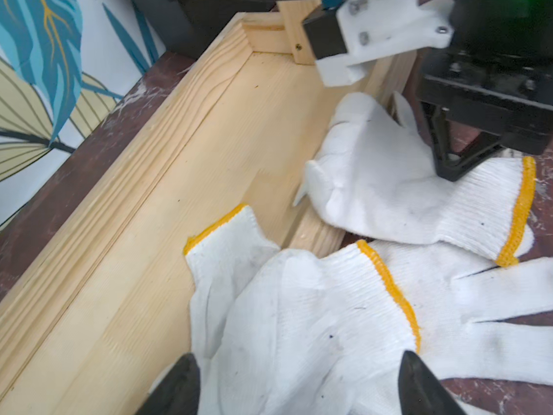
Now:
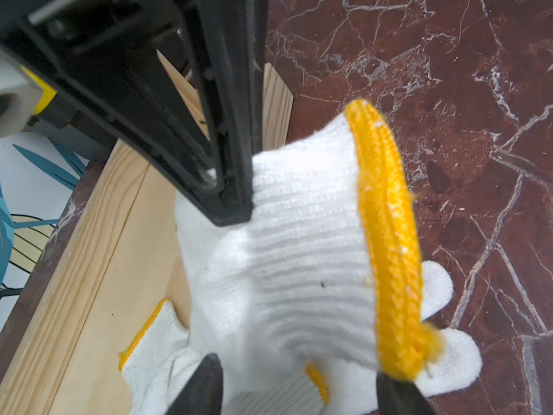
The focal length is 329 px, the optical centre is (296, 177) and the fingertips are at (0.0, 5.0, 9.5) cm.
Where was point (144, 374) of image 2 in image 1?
[212, 265]
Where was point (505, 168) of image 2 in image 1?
out of view
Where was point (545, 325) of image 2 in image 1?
out of view
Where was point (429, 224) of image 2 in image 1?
out of view
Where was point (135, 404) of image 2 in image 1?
[201, 290]
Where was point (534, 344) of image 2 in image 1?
out of view
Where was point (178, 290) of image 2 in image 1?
[257, 200]
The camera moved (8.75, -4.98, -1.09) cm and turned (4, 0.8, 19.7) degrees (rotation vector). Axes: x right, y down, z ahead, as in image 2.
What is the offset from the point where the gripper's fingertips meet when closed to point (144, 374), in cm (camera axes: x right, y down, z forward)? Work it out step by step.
Same point in image 1: (212, 265)
Lens distortion: small
Corrected for the turn = (212, 265) rotated by (-4, -0.8, -19.7) degrees = (245, 315)
Shift in x = 245 - 144 = 101 px
Pixels from centre = 245 - 296 = -51 px
Depth = (focal length * move right - pixels from centre * move ahead) / shift = (329 * 8.75 - (-51) * (-1.09)) / 101 = (2878.75 - 55.59) / 101 = 2823.16 / 101 = 28.0 cm
Right of the camera ~ -13.0 cm
Down from the camera ~ 15.7 cm
From the fingertips = (right, down, depth) - fingertips = (-13.0, 15.7, 28.0) - (0.0, 5.0, 9.5) = (-13.0, 10.7, 18.5) cm
Between the fingers? no
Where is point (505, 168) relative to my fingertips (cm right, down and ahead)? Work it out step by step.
Same point in image 1: out of view, so can't triangulate
Estimated depth ~ 23.9 cm
Right of the camera = (x - centre x) * depth / focal length = (505 - 296) * 23.9 / 329 = 15.2 cm
Down from the camera = (y - centre y) * depth / focal length = (168 - 177) * 23.9 / 329 = -0.7 cm
From the fingertips = (right, down, depth) - fingertips = (15.2, -0.7, 23.9) - (0.0, 5.0, 9.5) = (15.2, -5.7, 14.4) cm
Between the fingers? no
